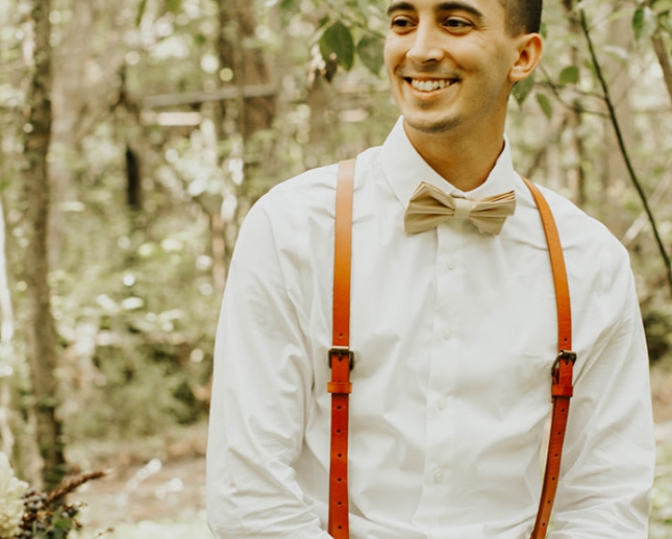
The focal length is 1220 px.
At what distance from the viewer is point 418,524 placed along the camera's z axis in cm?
206

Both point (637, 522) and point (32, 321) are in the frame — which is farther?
point (32, 321)

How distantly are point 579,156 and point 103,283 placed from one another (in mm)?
3178

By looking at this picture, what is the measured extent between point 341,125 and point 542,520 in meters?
8.19

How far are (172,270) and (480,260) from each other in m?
7.88

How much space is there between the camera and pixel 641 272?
9990 mm

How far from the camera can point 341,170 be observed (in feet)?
7.21

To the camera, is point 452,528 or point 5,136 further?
point 5,136

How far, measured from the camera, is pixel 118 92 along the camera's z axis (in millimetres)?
9081

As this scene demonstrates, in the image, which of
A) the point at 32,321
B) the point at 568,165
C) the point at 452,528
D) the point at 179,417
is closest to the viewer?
the point at 452,528

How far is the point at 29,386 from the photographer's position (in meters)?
4.61

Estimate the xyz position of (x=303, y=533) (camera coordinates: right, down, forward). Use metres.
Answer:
(-0.05, 0.42, 1.98)

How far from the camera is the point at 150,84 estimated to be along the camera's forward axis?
517 inches

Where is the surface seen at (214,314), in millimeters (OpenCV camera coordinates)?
(-886, 323, 8810)

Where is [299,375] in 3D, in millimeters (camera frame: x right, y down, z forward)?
(-63, 177, 2051)

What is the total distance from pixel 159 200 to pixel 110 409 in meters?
2.35

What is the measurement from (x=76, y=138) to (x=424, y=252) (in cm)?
681

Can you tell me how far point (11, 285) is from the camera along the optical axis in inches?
206

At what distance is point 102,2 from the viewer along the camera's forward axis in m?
8.83

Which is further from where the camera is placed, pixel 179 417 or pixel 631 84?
pixel 179 417

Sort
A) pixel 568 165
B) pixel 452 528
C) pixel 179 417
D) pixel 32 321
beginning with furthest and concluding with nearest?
pixel 179 417
pixel 568 165
pixel 32 321
pixel 452 528

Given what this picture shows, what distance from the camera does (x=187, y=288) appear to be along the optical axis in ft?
33.4

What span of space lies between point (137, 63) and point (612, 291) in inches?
386
